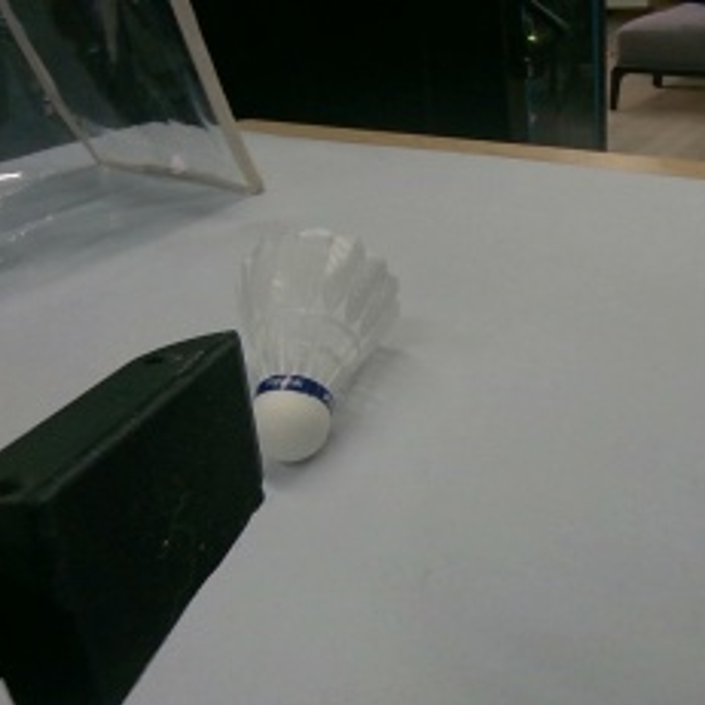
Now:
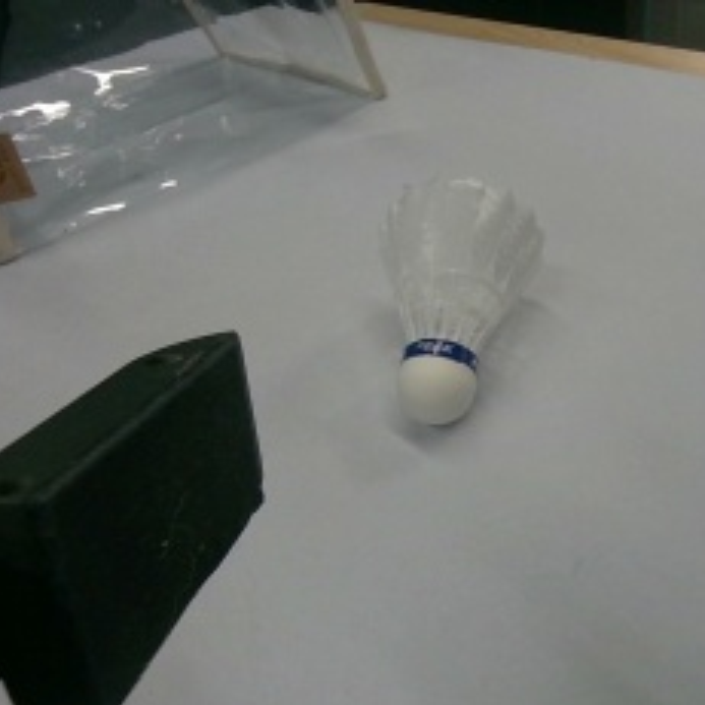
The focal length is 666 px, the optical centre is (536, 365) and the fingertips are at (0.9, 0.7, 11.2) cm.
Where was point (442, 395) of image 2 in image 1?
[294, 428]
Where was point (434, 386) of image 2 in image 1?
[286, 418]
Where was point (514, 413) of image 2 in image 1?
[372, 450]
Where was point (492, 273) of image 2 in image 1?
[344, 314]
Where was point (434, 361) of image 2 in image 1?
[285, 395]
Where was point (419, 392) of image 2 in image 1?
[270, 425]
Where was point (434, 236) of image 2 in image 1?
[285, 281]
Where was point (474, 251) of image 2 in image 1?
[324, 293]
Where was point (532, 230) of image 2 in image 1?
[384, 276]
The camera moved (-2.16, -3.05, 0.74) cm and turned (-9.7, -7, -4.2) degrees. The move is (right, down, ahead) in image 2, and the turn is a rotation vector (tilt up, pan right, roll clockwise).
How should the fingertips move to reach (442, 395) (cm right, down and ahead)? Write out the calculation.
In image 1: (294, 428)
Lens distortion: small
Without the rotation = (294, 428) rotated by (9.7, 7, 4.2) degrees = (383, 300)
Parallax in y = 300 - 395 = -95 px
Pixels from centre = 300 - 365 = -65 px
Depth = (focal length × move down - pixels from centre × move ahead) / parallax = (666 × (-3.05) - (-65) × 0.74) / (-95) = (-2031.3 - (-48.1)) / (-95) = -1983.2 / (-95) = 20.9 cm
Right of the camera = (x - centre x) × depth / focal length = (442 - 536) × 20.9 / 666 = -2.9 cm
Down from the camera = (y - centre y) × depth / focal length = (395 - 365) × 20.9 / 666 = 0.9 cm
From the fingertips = (right, down, depth) - fingertips = (-2.9, 0.9, 20.9) - (0.9, 0.7, 11.2) = (-3.8, 0.2, 9.7) cm
Would closing now pinch that exact spot? no
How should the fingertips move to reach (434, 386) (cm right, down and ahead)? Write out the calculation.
In image 1: (286, 418)
Lens distortion: small
Without the rotation = (286, 418) rotated by (9.7, 7, 4.2) degrees = (376, 290)
Parallax in y = 290 - 386 = -96 px
Pixels from centre = 290 - 365 = -75 px
Depth = (focal length × move down - pixels from centre × move ahead) / parallax = (666 × (-3.05) - (-75) × 0.74) / (-96) = (-2031.3 - (-55.5)) / (-96) = -1975.8 / (-96) = 20.6 cm
Right of the camera = (x - centre x) × depth / focal length = (434 - 536) × 20.6 / 666 = -3.2 cm
Down from the camera = (y - centre y) × depth / focal length = (386 - 365) × 20.6 / 666 = 0.6 cm
From the fingertips = (right, down, depth) - fingertips = (-3.2, 0.6, 20.6) - (0.9, 0.7, 11.2) = (-4.1, -0.1, 9.4) cm
Would closing now pinch that exact spot? no
